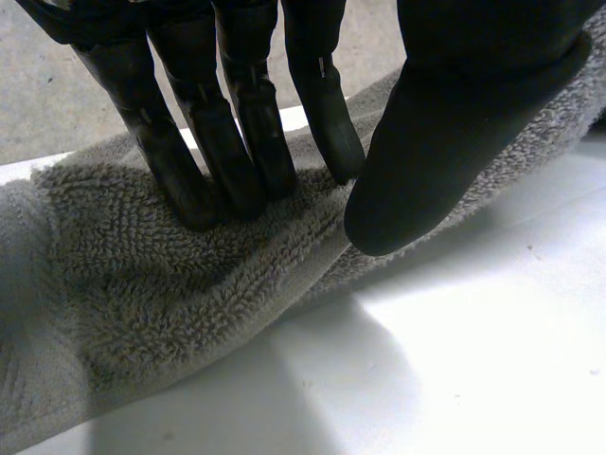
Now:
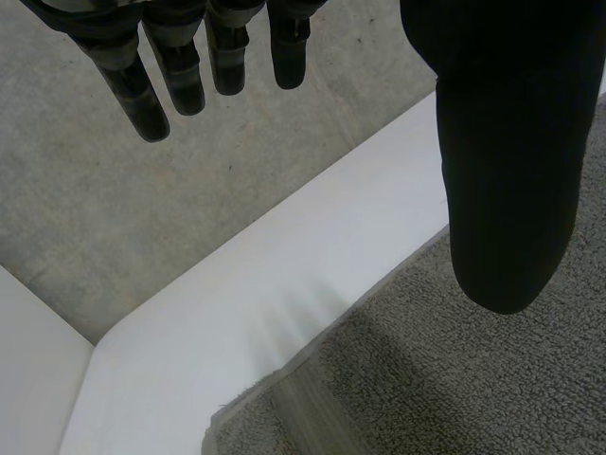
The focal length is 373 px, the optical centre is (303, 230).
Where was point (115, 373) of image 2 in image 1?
out of view
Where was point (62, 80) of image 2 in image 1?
out of view
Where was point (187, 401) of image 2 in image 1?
out of view
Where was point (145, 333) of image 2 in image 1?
out of view
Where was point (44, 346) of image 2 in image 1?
out of view
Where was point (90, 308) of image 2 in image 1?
out of view
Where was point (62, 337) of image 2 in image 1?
out of view
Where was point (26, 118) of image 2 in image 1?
out of view
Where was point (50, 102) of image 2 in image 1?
out of view
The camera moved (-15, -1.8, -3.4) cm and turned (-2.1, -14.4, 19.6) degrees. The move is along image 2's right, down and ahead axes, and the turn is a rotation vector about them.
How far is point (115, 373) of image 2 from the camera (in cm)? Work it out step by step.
In image 1: out of view, so can't triangulate
Estimated depth ~ 47.8 cm
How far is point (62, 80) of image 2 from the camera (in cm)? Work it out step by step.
In image 1: out of view, so can't triangulate
Estimated depth ~ 51.7 cm
